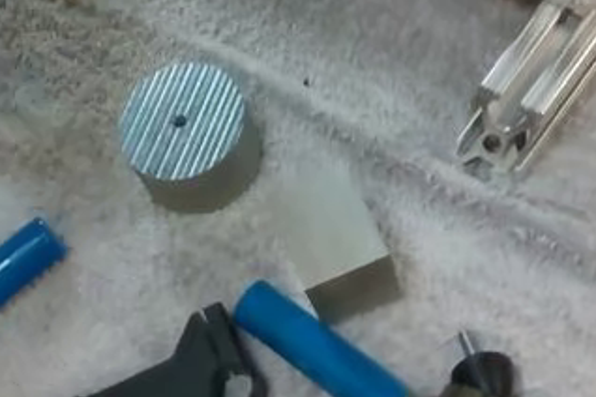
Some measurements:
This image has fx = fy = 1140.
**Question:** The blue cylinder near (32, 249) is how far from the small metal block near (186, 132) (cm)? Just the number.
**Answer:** 7.4

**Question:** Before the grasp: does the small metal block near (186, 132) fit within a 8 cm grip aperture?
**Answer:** Yes

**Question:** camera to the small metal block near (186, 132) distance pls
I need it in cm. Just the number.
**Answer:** 41.7

